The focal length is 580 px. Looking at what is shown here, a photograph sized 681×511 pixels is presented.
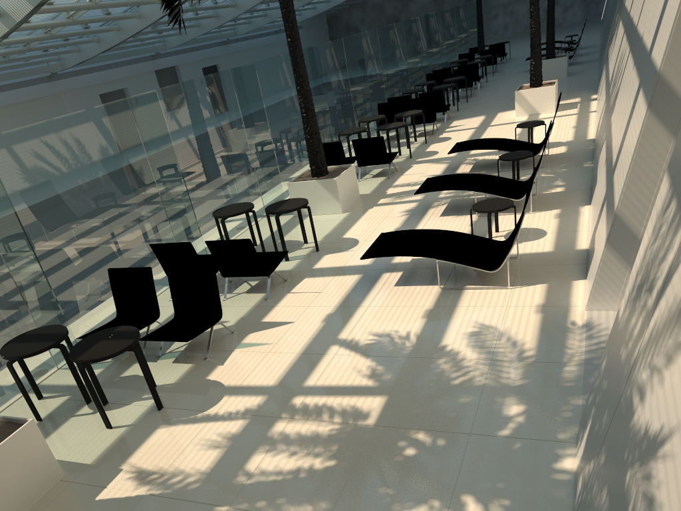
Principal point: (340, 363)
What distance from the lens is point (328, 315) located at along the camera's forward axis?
7.06m

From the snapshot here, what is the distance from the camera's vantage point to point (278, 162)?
11896mm

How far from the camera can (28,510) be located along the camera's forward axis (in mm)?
4861

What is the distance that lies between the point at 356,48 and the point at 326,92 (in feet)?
5.95

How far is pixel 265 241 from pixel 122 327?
463cm

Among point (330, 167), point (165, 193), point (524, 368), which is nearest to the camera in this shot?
point (524, 368)

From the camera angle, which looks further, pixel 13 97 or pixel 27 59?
pixel 13 97

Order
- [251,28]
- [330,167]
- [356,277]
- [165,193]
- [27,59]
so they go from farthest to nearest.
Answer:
[251,28] → [27,59] → [330,167] → [165,193] → [356,277]

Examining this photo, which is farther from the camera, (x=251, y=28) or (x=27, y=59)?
(x=251, y=28)

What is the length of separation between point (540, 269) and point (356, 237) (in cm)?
327

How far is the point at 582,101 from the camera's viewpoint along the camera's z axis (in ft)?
51.5

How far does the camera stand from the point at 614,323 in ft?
12.9

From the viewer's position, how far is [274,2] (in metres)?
28.0

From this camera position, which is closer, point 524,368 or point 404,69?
point 524,368

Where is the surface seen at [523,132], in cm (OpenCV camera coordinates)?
(433, -545, 1371)

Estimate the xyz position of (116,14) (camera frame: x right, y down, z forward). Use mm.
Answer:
(-6619, -10272, 17098)

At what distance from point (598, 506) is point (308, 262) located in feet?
21.1

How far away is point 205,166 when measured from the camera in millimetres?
9655

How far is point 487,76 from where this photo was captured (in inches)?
875

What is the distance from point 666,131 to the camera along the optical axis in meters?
4.95

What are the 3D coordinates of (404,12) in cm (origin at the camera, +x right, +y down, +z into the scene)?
(455, -2517, 4158)

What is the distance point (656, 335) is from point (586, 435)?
4.93 ft

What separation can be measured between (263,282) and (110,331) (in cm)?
295
